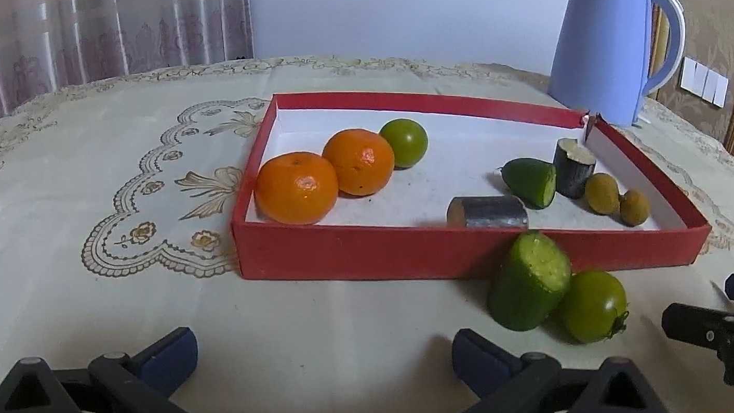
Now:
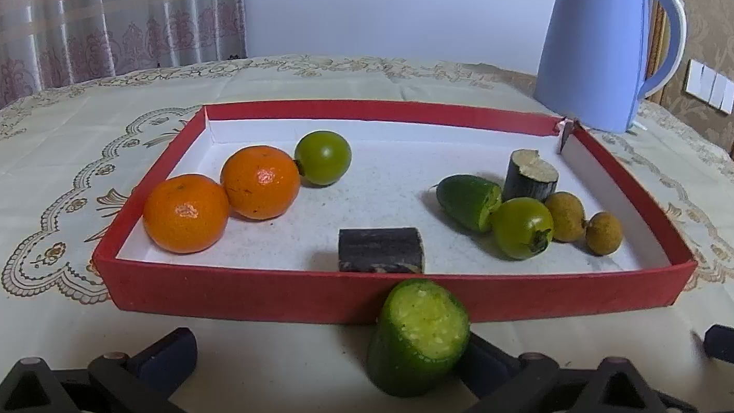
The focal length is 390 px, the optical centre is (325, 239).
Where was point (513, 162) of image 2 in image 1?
[560, 148]
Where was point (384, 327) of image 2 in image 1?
[513, 268]
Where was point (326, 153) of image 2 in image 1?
[409, 138]
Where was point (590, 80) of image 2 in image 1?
[600, 79]
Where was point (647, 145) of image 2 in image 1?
[652, 137]
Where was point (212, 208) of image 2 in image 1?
[328, 181]
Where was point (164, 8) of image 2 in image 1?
[174, 9]
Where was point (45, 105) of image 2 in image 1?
[72, 100]
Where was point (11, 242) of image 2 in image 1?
[83, 225]
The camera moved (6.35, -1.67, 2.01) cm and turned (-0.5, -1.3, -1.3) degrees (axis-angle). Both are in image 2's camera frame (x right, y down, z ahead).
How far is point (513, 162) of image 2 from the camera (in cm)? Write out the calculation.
Same point in image 1: (560, 148)
Lens distortion: too large to triangulate
Depth by eye ≈ 21.9 cm
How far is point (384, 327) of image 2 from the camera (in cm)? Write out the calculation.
Same point in image 1: (513, 268)
Lens distortion: too large to triangulate
Depth by eye ≈ 12.8 cm
